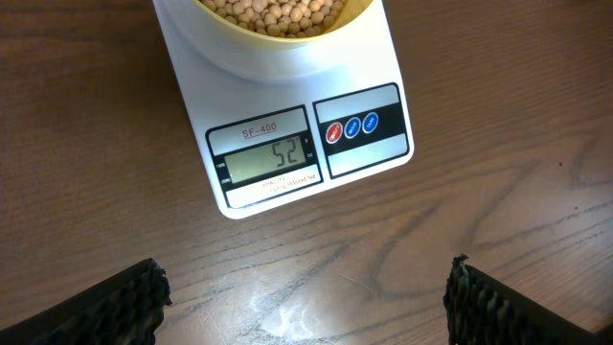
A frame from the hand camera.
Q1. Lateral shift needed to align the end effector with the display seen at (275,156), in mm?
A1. left by 22 mm

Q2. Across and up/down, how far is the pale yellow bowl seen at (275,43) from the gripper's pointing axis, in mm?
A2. left by 16 mm and up by 62 mm

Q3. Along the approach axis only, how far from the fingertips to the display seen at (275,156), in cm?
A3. 12.2 cm

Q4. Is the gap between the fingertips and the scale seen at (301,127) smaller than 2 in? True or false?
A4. false

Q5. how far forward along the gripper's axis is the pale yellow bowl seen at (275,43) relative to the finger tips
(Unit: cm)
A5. 9.5 cm

